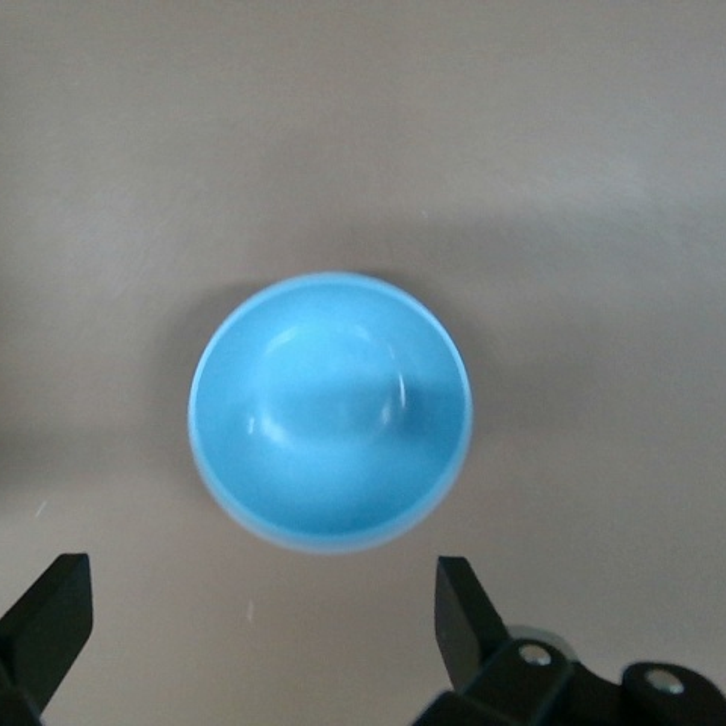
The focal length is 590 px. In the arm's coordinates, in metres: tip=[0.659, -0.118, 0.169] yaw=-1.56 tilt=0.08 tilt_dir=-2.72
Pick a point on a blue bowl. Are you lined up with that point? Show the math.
Blue bowl: pixel (330, 409)
Going straight down, the gripper lands at: (271, 442)
Gap right in the image ≈ 0.032 m
Gap up in the image ≈ 0.017 m
Image right, in the arm's axes = (cos(yaw), sin(yaw)) = (cos(-1.56), sin(-1.56)) = (0.011, -1.000)
Image up, in the arm's axes = (-sin(yaw), cos(yaw)) = (1.000, 0.011)
Move = gap right × image right + gap up × image up = 0.032 × (0.011, -1.000) + 0.017 × (1.000, 0.011) = (0.017, -0.032) m
New position = tip + move = (0.659, -0.118) + (0.017, -0.032) = (0.676, -0.150) m
Length of the move = √(0.017² + (-0.032)²) = 0.036 m
Lined up (within 0.02 m)? 0.036 ≥ 0.02, so no
